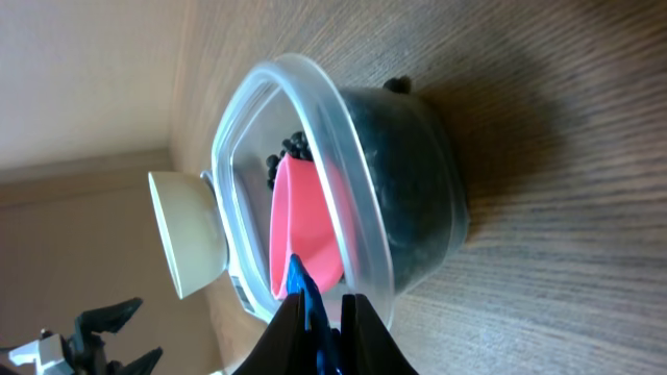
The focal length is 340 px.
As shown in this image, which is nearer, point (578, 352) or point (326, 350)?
point (326, 350)

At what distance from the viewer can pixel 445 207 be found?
0.13m

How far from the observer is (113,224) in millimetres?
1061

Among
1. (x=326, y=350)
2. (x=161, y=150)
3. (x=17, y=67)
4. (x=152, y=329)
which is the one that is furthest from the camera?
(x=161, y=150)

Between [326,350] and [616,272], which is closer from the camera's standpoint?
[326,350]

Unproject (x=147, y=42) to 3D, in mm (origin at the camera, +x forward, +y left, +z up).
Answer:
(573, 312, 248)

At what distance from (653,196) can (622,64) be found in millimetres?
38

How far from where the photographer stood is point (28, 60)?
21.04 inches

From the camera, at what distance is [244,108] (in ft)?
0.53

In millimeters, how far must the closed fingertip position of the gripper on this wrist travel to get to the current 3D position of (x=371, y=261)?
18

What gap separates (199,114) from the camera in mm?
584

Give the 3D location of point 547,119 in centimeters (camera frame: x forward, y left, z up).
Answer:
(11.3, -7.3, 2.3)

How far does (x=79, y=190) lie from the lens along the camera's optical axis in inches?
40.72

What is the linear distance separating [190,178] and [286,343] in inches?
15.22

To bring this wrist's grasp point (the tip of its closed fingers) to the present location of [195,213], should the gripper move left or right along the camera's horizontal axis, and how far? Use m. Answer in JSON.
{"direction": "left", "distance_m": 0.152}

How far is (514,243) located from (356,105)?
83 mm

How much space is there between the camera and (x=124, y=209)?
107.9cm

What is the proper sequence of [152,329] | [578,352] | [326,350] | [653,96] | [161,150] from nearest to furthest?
[326,350]
[653,96]
[578,352]
[152,329]
[161,150]

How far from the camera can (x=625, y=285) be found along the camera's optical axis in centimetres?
10.4

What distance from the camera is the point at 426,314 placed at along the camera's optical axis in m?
0.19

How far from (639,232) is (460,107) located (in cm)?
7.3

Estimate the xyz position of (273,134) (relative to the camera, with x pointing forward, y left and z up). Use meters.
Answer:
(0.202, 0.034, 0.031)

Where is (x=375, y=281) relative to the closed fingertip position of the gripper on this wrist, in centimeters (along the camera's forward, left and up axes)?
(0.3, -1.3, 0.7)

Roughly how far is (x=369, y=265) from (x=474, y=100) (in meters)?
0.08

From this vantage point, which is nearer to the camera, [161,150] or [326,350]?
[326,350]

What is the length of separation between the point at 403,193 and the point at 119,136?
1054mm

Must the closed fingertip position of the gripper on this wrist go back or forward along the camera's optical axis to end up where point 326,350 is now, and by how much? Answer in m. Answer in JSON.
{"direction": "back", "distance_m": 0.030}
